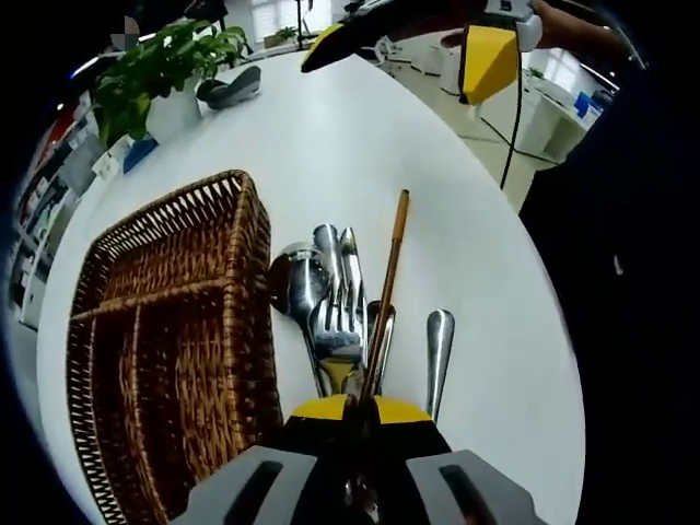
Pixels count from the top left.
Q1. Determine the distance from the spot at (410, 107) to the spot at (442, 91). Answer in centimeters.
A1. ~314.1 cm

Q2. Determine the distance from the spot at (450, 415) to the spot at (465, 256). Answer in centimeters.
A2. ~12.0 cm

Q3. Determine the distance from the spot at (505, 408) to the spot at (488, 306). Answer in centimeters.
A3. ~7.7 cm

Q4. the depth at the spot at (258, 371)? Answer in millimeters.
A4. ~109 mm

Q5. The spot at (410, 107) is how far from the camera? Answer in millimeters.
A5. ~307 mm

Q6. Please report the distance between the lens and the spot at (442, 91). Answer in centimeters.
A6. ~219.1 cm

